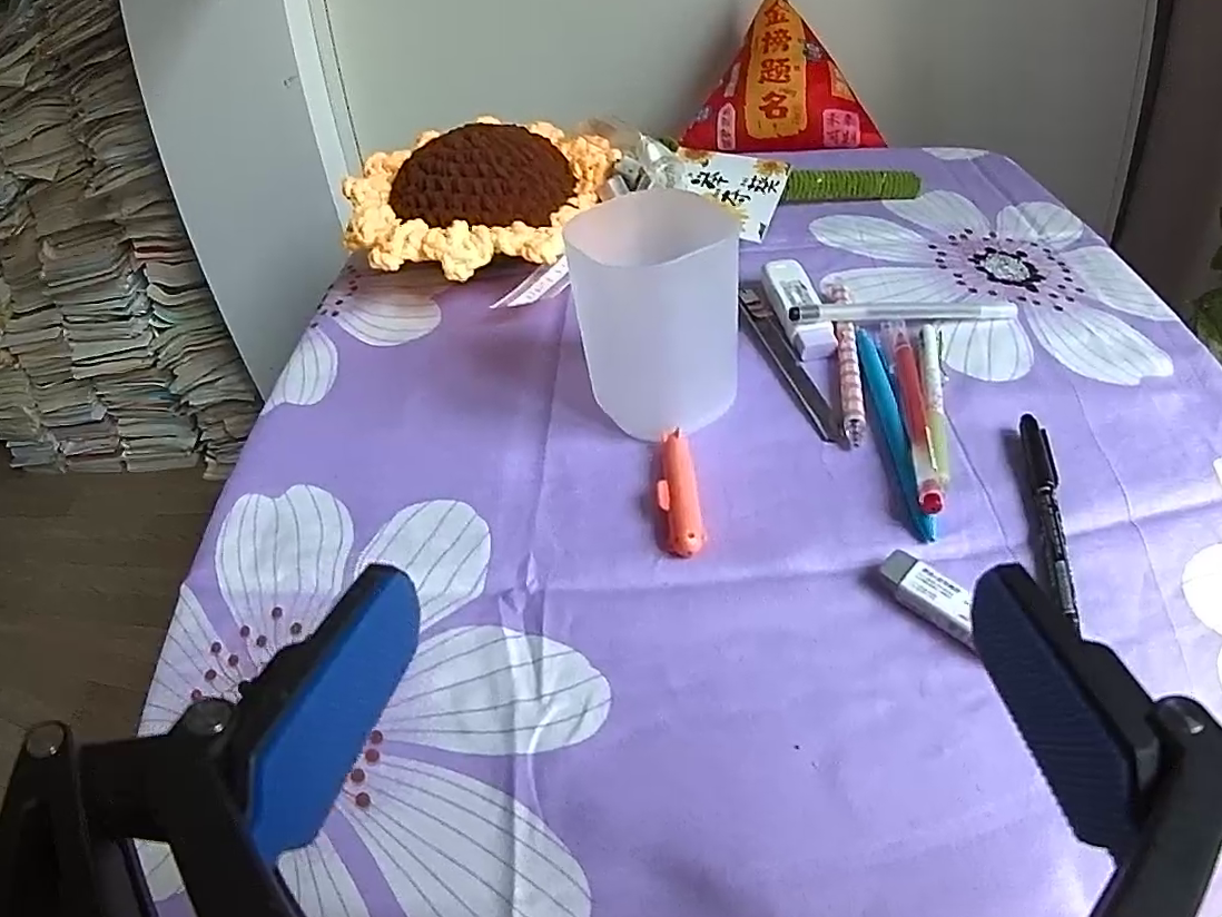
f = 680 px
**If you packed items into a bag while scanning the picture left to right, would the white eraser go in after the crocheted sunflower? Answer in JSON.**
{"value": "yes"}

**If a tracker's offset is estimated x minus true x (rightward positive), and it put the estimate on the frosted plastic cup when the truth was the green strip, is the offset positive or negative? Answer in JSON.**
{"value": "negative"}

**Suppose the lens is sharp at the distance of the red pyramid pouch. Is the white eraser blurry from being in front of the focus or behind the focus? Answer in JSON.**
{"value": "in front of the focus"}

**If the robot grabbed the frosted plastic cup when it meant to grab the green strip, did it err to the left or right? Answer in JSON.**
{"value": "left"}

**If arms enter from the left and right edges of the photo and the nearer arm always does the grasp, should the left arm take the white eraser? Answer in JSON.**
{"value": "no"}

